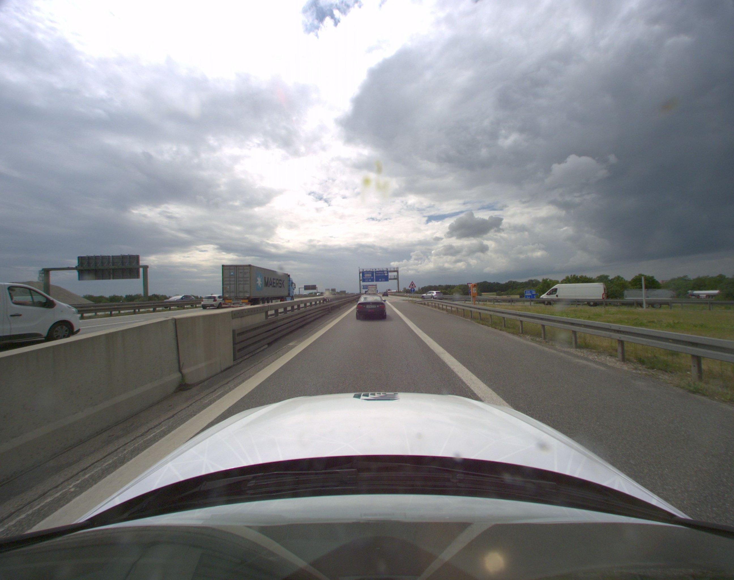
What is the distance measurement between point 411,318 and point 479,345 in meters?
7.65

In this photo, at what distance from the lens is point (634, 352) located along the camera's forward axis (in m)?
6.39

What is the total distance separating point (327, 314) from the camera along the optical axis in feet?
59.9

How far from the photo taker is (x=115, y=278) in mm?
47290

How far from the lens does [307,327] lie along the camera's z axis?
12.0m

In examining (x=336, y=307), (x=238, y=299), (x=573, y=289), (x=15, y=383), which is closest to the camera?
(x=15, y=383)

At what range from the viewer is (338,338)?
895 centimetres

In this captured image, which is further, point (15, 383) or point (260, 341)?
point (260, 341)

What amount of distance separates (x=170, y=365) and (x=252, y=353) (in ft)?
8.42

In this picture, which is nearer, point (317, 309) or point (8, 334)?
point (8, 334)

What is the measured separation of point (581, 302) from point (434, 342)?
2879cm

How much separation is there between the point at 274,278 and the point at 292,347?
24358 millimetres

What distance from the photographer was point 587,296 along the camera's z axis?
92.9 feet

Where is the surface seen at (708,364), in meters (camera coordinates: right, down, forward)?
(6.39, 1.43, 5.22)

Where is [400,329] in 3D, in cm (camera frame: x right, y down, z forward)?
(110, 159, 1070)

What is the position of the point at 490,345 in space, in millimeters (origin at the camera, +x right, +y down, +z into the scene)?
(3170, 1515, 7346)

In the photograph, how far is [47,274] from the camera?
46.2 metres

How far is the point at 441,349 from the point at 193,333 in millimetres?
5418

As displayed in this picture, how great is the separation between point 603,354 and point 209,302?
28.6m

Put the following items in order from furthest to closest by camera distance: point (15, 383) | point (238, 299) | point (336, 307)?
point (336, 307) > point (238, 299) > point (15, 383)

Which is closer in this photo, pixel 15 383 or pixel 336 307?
pixel 15 383

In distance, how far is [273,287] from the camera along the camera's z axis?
29850 millimetres

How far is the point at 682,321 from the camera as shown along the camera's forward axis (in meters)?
11.8
